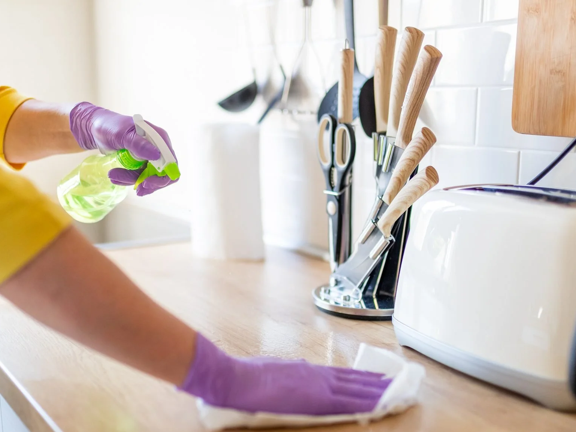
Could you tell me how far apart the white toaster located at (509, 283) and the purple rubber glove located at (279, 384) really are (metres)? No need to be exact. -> 0.29
